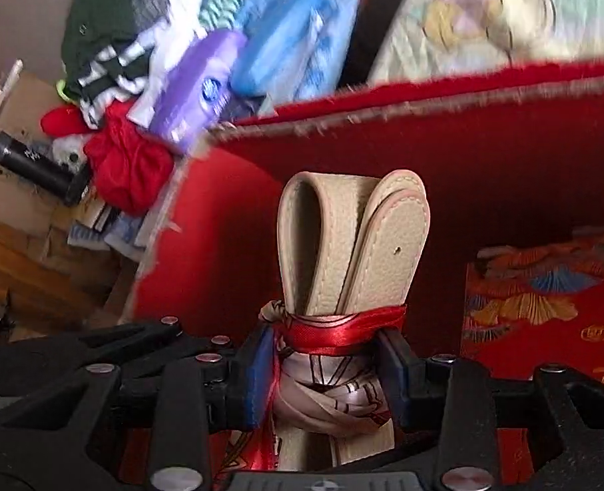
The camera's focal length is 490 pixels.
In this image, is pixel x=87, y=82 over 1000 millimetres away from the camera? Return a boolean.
False

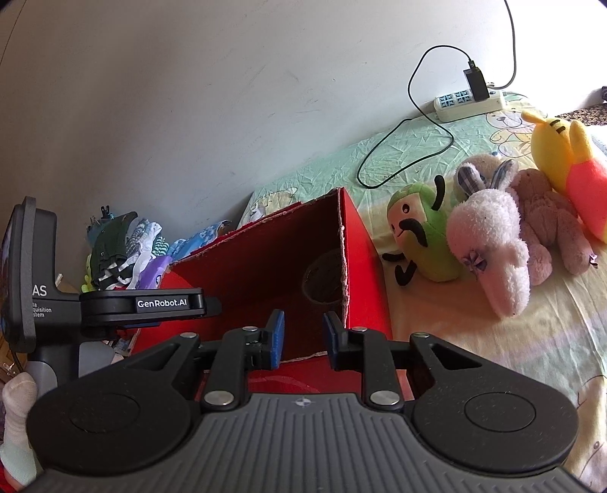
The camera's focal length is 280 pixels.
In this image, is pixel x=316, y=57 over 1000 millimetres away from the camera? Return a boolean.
False

